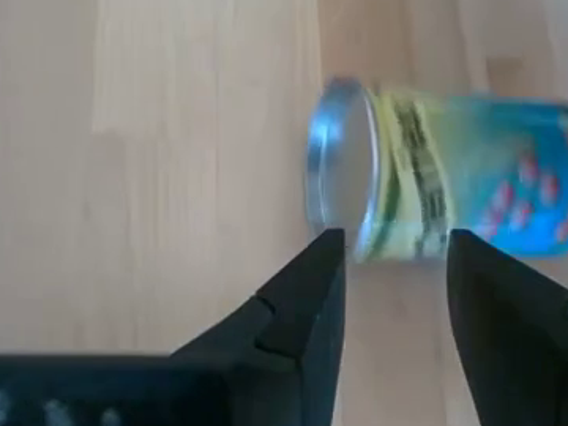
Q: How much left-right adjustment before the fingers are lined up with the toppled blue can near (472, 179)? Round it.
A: Best guess: 3 cm right.
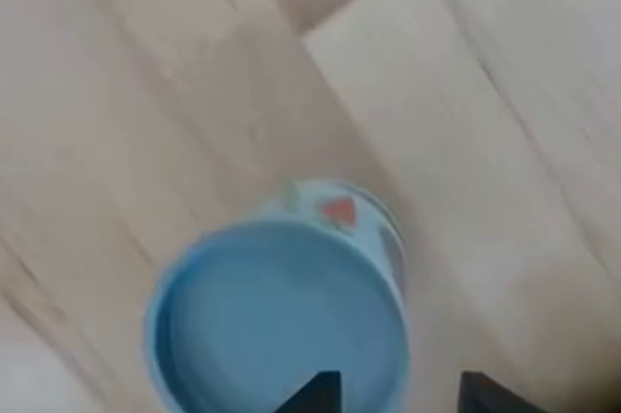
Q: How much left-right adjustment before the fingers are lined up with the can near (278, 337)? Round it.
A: Best guess: 3 cm left.
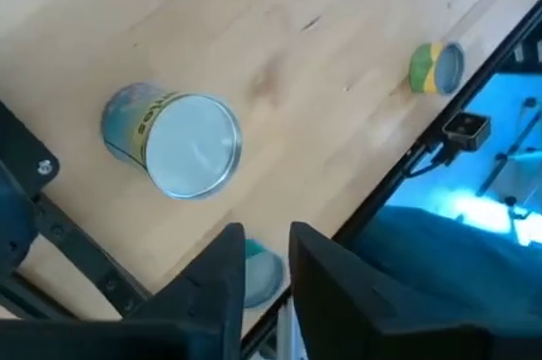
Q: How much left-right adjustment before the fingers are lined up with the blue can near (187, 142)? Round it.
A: Best guess: 3 cm left.
